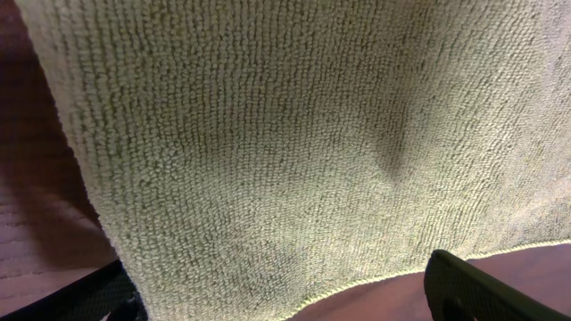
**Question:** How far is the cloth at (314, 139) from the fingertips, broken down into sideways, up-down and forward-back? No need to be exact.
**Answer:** 9 mm right / 38 mm up / 14 mm forward

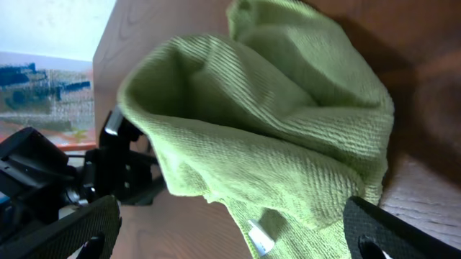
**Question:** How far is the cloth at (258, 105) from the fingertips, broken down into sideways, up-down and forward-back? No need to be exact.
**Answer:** 15 mm right / 33 mm up / 40 mm forward

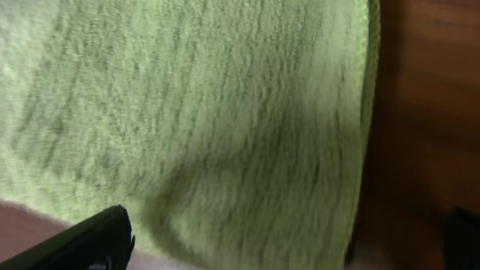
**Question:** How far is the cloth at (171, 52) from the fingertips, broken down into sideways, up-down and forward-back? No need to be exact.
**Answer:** 42 mm left / 42 mm up / 49 mm forward

